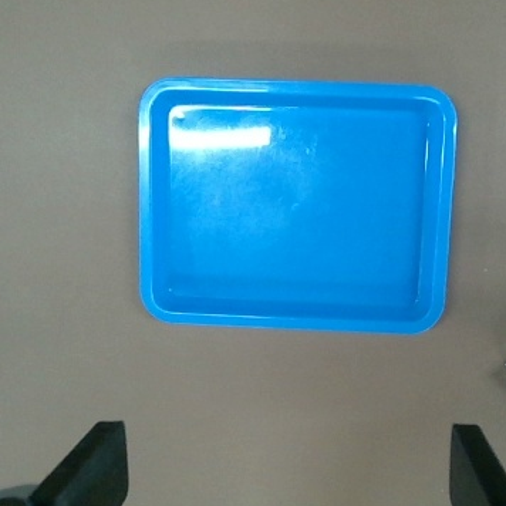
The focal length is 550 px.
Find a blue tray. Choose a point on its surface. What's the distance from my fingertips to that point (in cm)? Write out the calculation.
Where the fingertips would meet: pixel (288, 454), depth ≈ 16.4 cm
Blue tray: pixel (294, 205), depth ≈ 61.4 cm
Forward = object depth - fingertip depth = 61.4 - 16.4 = 45.0 cm
Right of the fingertips ≈ -2.1 cm
Down from the fingertips ≈ -10.8 cm
Distance = √(forward² + right² + down²) = √(45.0² + (-2.1)² + (-10.8)²) = 46.3 cm
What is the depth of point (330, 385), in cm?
64.2
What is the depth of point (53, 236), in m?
0.625
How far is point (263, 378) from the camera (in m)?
0.643
